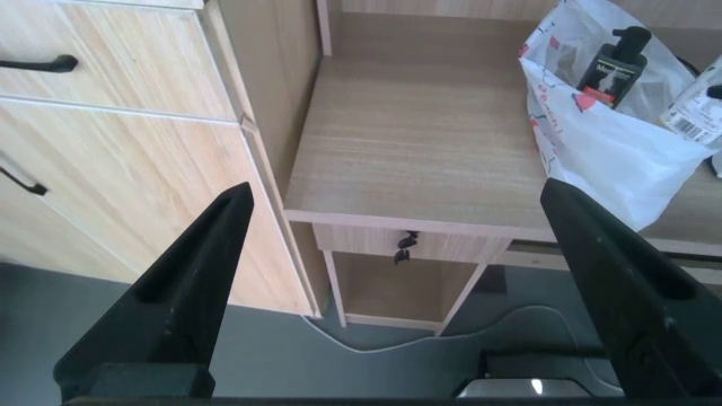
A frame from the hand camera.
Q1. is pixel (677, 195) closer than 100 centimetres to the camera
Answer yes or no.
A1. yes

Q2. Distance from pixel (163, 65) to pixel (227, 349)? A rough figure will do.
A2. roughly 90 centimetres

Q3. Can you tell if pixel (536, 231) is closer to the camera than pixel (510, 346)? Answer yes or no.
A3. yes

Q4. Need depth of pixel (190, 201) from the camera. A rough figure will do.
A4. Pixel (190, 201) sits about 58 centimetres away.

